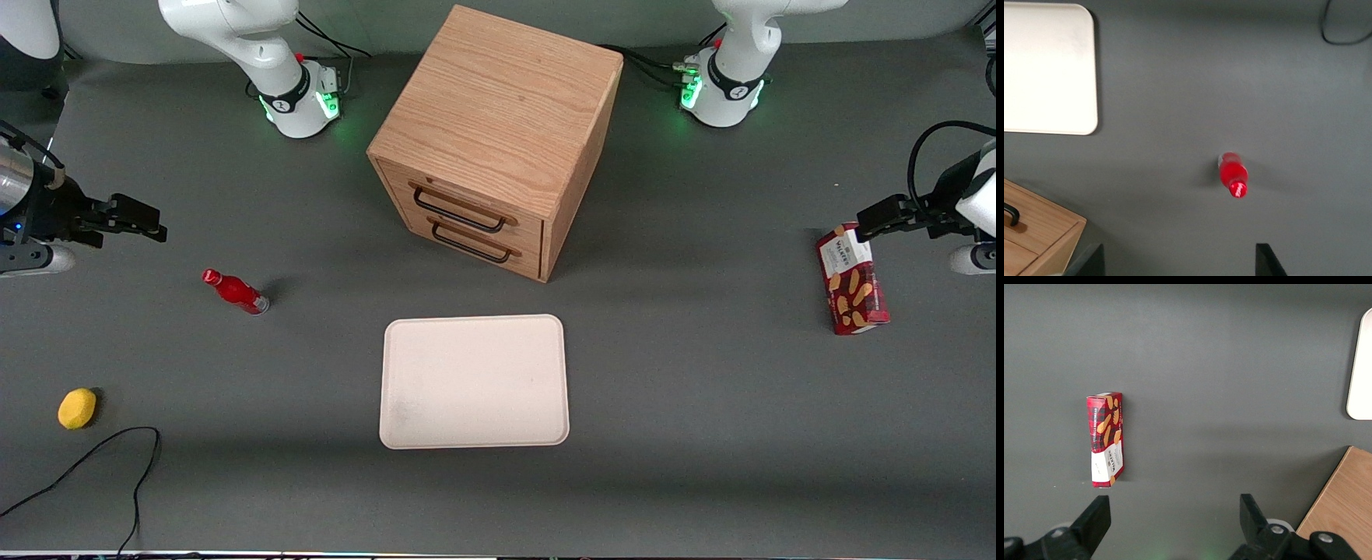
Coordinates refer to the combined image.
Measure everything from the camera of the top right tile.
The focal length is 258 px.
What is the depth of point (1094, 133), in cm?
59.3
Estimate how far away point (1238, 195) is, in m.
0.41
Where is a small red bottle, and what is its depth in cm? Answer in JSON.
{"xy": [1232, 175], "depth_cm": 44.9}
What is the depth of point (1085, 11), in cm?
52.9
